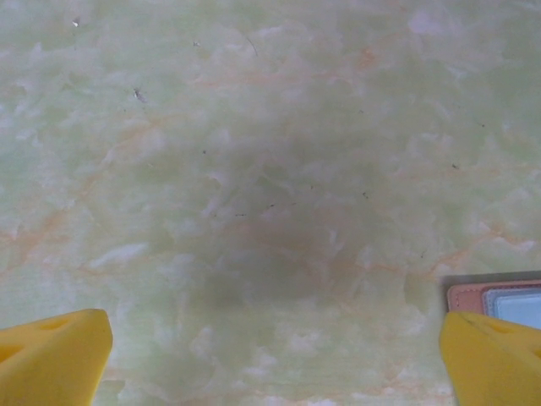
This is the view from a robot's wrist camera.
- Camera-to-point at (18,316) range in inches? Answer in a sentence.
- The camera is separated from the point at (18,316) by 6.5 in.
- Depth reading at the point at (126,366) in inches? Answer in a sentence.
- In camera coordinates, the point at (126,366) has a depth of 6.4 in.
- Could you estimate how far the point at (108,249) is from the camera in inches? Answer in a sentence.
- Measured from the camera, the point at (108,249) is 6.8 in away.
